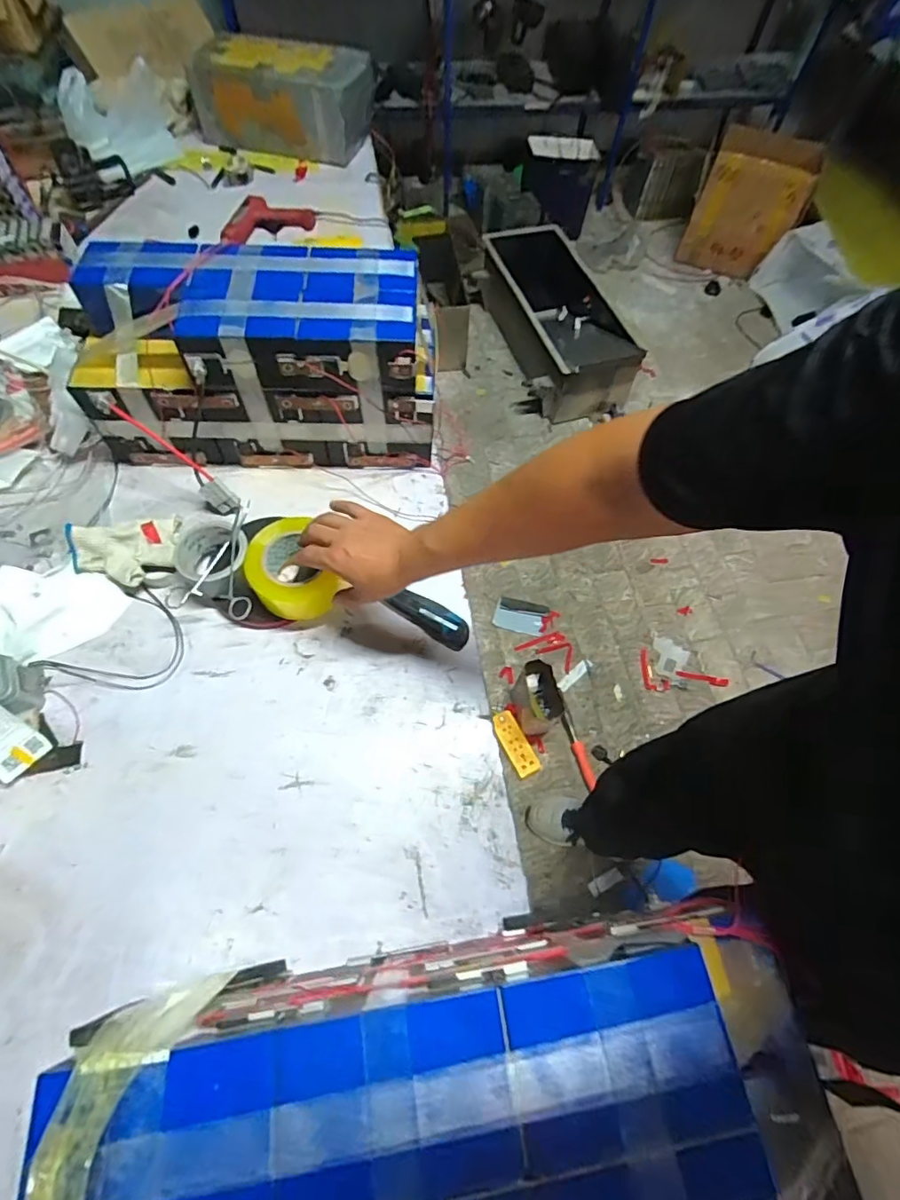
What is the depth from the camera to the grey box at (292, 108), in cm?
125.5
